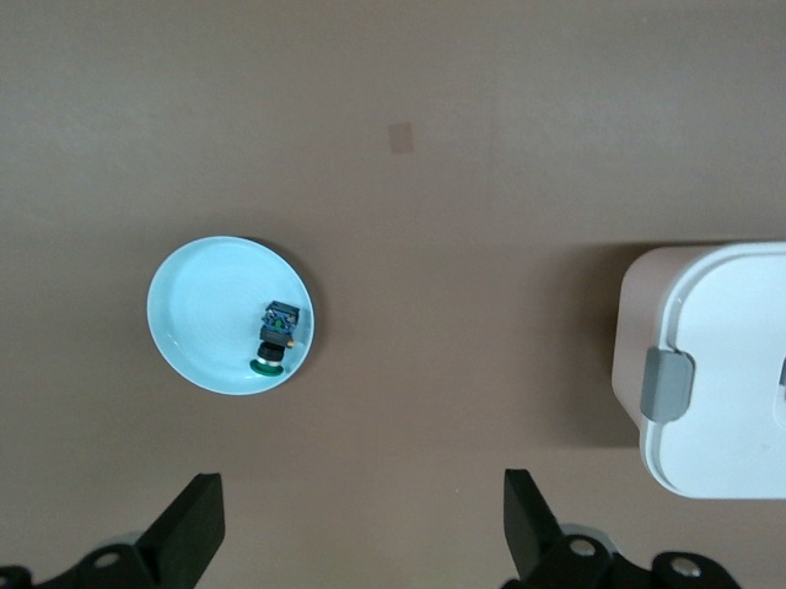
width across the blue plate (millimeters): 186
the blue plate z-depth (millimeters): 544
